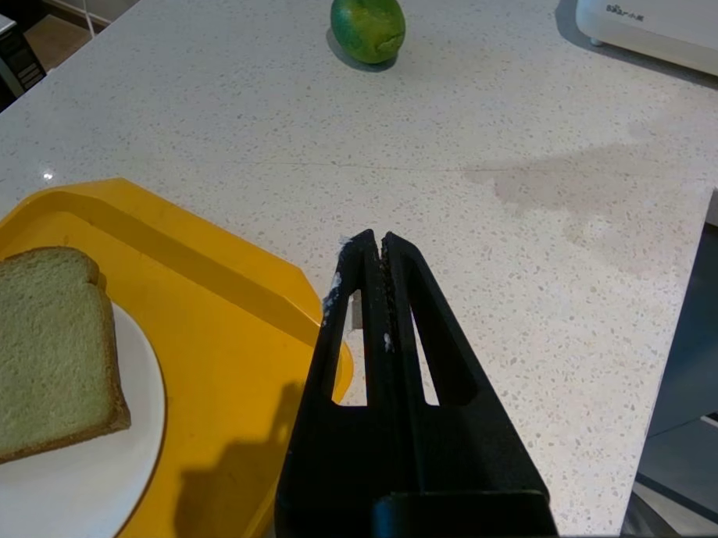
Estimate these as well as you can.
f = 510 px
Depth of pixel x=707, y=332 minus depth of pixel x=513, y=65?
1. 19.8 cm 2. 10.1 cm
2. 10.1 cm
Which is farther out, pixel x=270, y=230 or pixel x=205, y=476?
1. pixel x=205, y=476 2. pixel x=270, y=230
2. pixel x=270, y=230
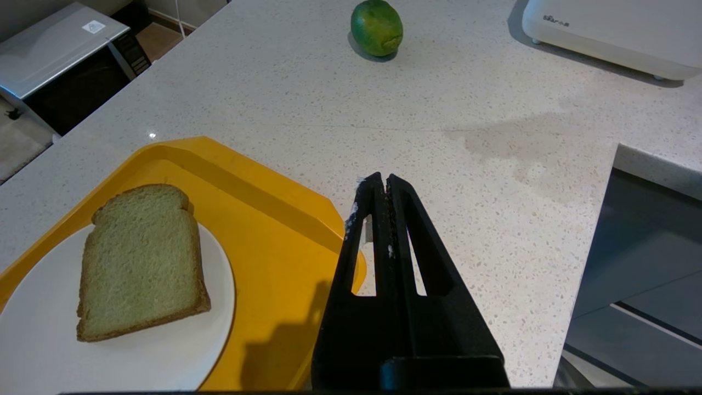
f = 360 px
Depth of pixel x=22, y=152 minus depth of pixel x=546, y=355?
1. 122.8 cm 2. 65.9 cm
1. 122.8 cm
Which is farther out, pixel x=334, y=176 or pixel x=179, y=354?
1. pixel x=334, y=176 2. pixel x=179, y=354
1. pixel x=334, y=176
